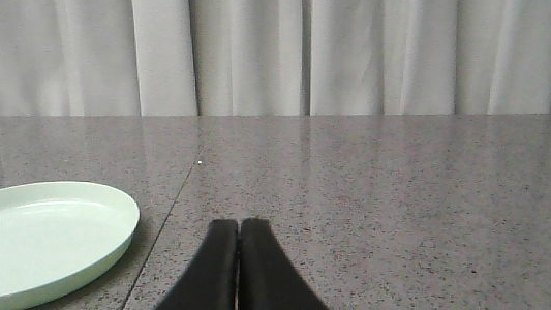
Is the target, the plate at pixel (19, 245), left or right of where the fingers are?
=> left
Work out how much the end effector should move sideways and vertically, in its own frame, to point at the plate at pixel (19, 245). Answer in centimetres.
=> 17 cm to the left, then 16 cm down
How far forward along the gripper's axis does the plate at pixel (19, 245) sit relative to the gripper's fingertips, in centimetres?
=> 25 cm
